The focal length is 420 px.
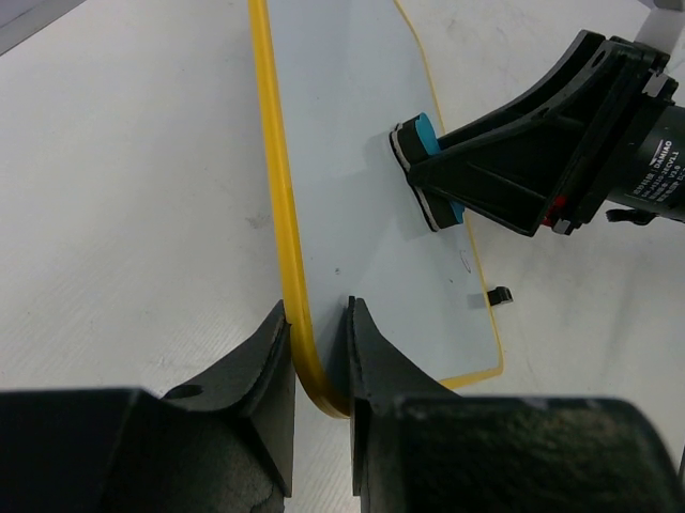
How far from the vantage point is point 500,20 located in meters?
0.52

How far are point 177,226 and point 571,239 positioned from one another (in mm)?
384

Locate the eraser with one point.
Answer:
(440, 208)

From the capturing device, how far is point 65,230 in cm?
32.3

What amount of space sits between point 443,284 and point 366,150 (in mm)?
109

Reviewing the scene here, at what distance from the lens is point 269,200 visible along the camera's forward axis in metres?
0.37

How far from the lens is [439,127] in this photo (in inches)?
15.96

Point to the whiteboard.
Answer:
(353, 182)

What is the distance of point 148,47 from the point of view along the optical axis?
0.39m

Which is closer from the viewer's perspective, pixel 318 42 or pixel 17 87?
pixel 318 42

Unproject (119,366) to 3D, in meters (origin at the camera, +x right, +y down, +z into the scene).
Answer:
(-0.160, 0.076, 0.301)

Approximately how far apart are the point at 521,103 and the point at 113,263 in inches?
12.23

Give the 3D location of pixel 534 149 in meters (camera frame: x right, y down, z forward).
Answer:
(0.105, -0.061, 0.225)

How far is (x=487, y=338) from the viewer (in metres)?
0.34

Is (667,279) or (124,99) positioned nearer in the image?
(124,99)

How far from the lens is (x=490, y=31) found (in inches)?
19.97

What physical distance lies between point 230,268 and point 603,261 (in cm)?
37.5

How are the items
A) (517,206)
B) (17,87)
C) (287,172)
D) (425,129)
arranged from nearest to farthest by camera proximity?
(287,172), (517,206), (425,129), (17,87)

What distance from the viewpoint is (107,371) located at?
0.30 meters
